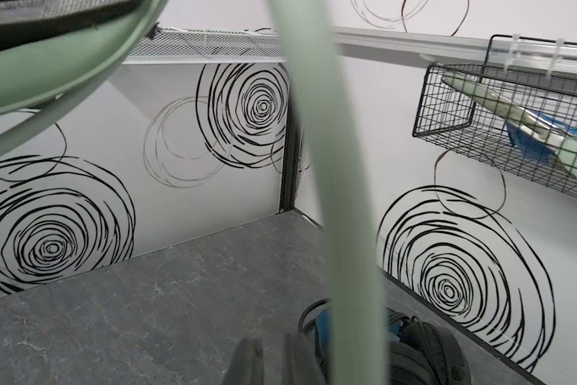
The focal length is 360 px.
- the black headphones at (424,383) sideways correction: 168 mm to the right
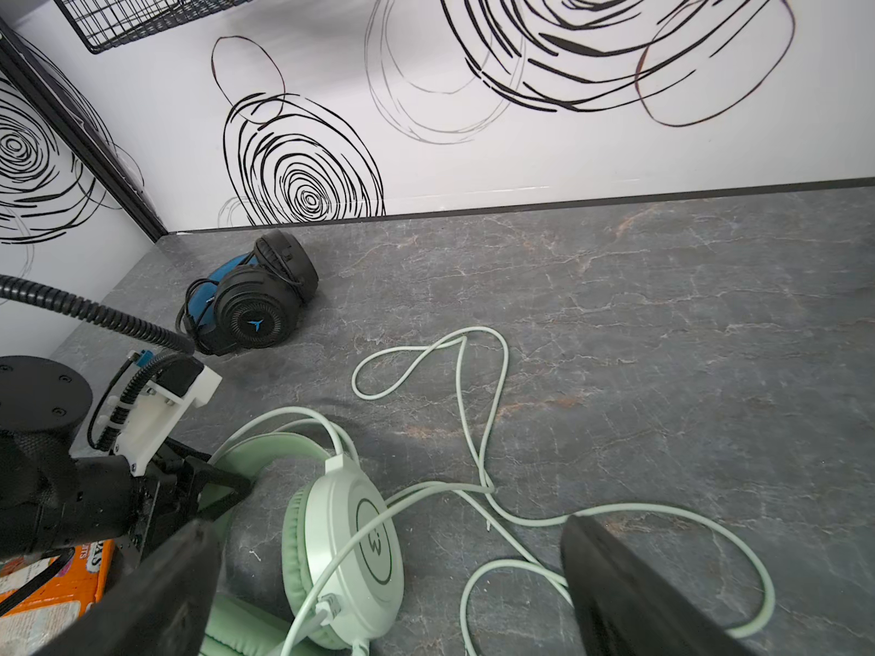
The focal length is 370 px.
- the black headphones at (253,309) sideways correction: 154 mm to the left
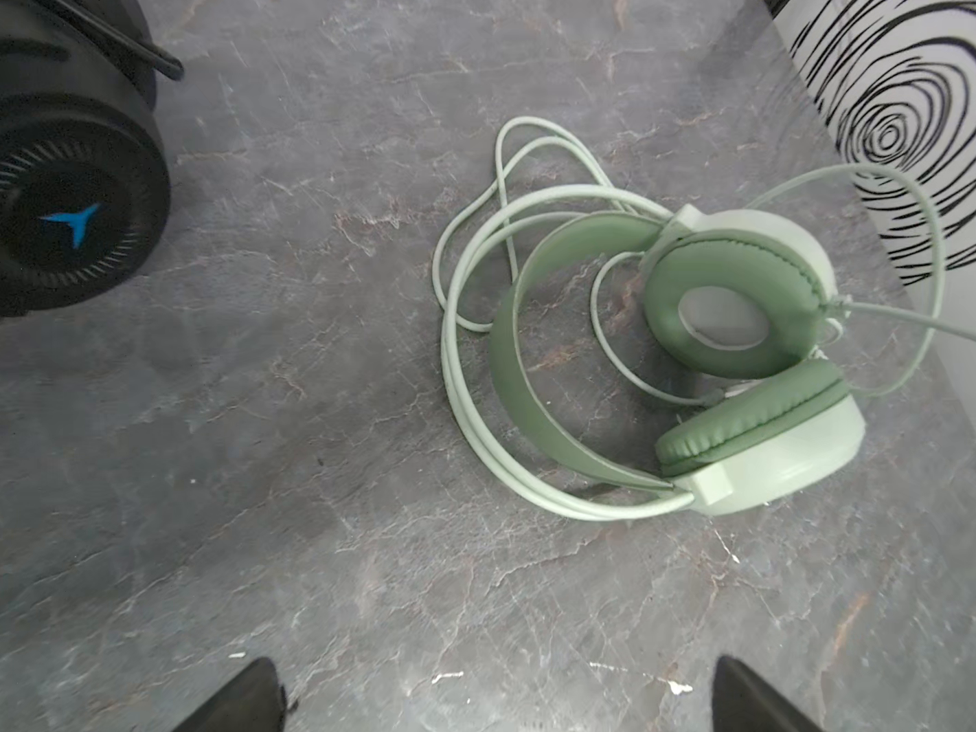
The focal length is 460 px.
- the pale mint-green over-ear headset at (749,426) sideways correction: 122 mm to the right
